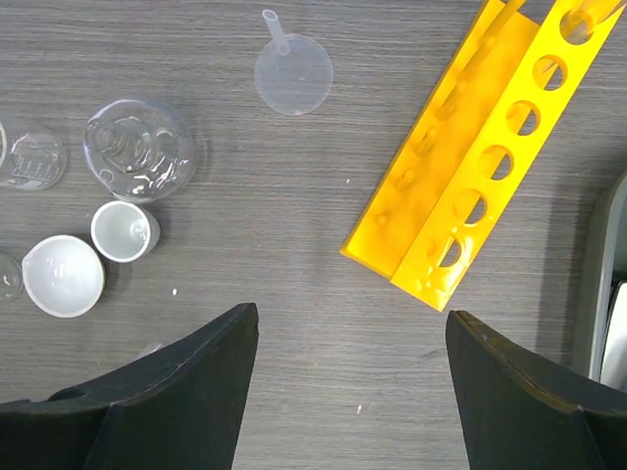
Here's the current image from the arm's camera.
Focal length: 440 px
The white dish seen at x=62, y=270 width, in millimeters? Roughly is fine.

Maybe 64mm.

